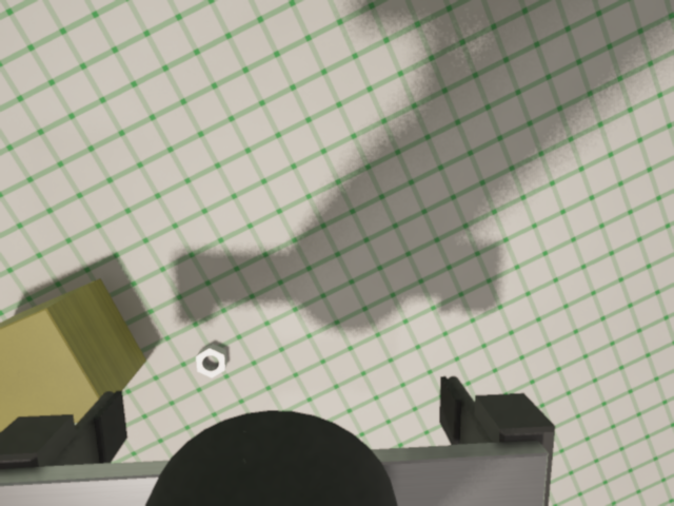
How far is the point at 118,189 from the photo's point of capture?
0.656 ft

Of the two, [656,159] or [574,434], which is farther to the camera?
[574,434]

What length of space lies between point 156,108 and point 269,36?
0.058 meters

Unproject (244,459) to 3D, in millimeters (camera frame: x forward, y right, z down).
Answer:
(82, -17, 38)

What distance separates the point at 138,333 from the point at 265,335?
2.37 inches

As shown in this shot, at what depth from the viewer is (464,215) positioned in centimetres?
21.3

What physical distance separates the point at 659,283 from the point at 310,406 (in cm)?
18.7

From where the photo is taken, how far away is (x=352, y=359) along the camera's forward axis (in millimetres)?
223

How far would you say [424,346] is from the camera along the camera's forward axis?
22.4 centimetres

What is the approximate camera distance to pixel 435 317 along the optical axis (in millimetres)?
222

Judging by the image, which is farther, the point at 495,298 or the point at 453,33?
the point at 495,298

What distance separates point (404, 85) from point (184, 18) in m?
0.098

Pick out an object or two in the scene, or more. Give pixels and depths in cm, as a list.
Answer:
- block (65, 355): 16.7 cm
- nut (206, 366): 21.5 cm

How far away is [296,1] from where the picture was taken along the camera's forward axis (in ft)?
0.623

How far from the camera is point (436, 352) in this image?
0.740 feet

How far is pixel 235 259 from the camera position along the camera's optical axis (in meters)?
0.210

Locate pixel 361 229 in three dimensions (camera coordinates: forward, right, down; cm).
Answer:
(21.1, 1.2, -1.1)
